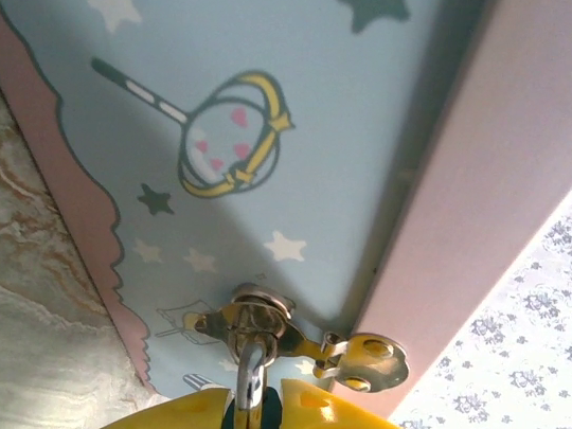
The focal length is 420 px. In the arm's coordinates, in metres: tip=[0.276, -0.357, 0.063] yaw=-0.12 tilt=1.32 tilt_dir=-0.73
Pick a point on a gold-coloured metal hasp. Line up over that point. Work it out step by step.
Gold-coloured metal hasp: pixel (367, 362)
Going straight down, the gripper lands at: (62, 344)
Offset right in the picture ≈ 0.015 m
Offset up in the picture ≈ 0.010 m (measured parallel to the ground, though from here the point appears below the landing spot)
Picture right, in the arm's axes = (cos(yaw), sin(yaw)) = (cos(-0.12), sin(-0.12)) = (0.993, -0.120)
Picture up, in the arm's axes = (-sin(yaw), cos(yaw)) = (0.120, 0.993)
Move = offset right × picture right + offset up × picture up = 0.015 × (0.993, -0.120) + 0.010 × (0.120, 0.993) = (0.016, 0.008) m
Target = tip + move = (0.276, -0.357) + (0.016, 0.008) = (0.292, -0.349) m
Length of the move = √(0.016² + 0.008²) = 0.018 m
Lined up before the move (within 0.02 m)? 0.018 < 0.02, so yes
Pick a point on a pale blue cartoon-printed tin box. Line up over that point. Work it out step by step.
Pale blue cartoon-printed tin box: pixel (251, 129)
Going straight down, the gripper lands at: (62, 344)
Offset right in the picture ≈ 0.027 m
Offset up in the picture ≈ 0.056 m
Picture right, in the arm's axes = (cos(yaw), sin(yaw)) = (cos(-0.12), sin(-0.12)) = (0.993, -0.120)
Picture up, in the arm's axes = (-sin(yaw), cos(yaw)) = (0.120, 0.993)
Move = offset right × picture right + offset up × picture up = 0.027 × (0.993, -0.120) + 0.056 × (0.120, 0.993) = (0.034, 0.052) m
Target = tip + move = (0.276, -0.357) + (0.034, 0.052) = (0.310, -0.305) m
Length of the move = √(0.034² + 0.052²) = 0.062 m
Lined up before the move (within 0.02 m)? 0.062 ≥ 0.02, so no
